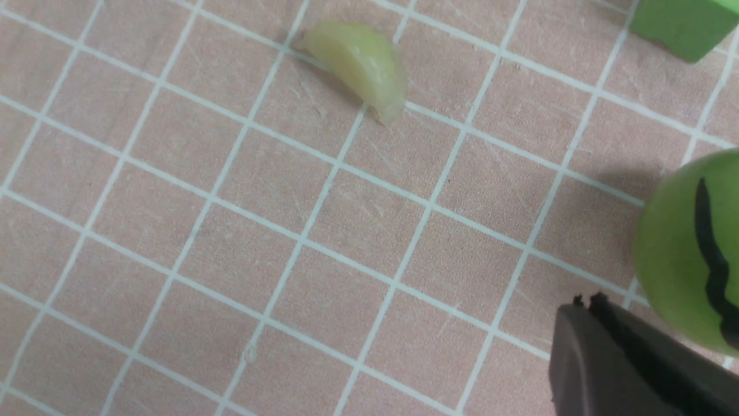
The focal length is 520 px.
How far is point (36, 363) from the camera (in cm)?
25.1
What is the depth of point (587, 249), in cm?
24.0
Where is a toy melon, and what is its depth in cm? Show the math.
Location: (686, 241)
Edges: (686, 165), (686, 337)
Span in pixels = 337 - 165 = 172 px
True span ≈ 6.4 cm
Depth = focal length × true span / span in pixels = 520 × 6.4 / 172 = 19.3 cm
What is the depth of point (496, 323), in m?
0.239
